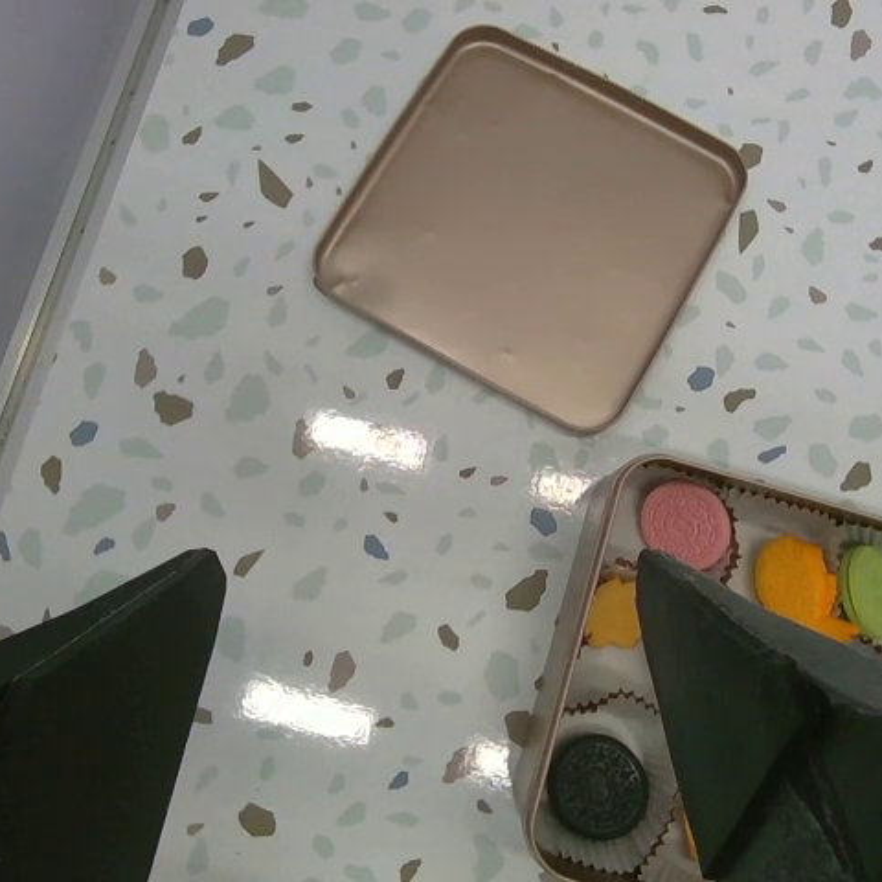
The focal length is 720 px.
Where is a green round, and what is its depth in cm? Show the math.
Pixel: (598, 785)
Edge pixels: (588, 838), (608, 737)
Apparent size = √((608 − 588)² + (838 − 737)²) = 103 px
Physical size ≈ 4.5 cm
Depth = focal length × physical size ÷ apparent size = 720 × 4.5 ÷ 103 = 31.5 cm
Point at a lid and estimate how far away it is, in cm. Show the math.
Pixel: (530, 228)
Edge pixels: (384, 142), (681, 304)
Apparent size = √((681 − 384)² + (304 − 142)²) = 338 px
Physical size ≈ 18.9 cm
Depth = focal length × physical size ÷ apparent size = 720 × 18.9 ÷ 338 = 40.3 cm
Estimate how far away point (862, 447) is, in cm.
37.6
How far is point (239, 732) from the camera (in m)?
0.350
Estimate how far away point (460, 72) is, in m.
0.411
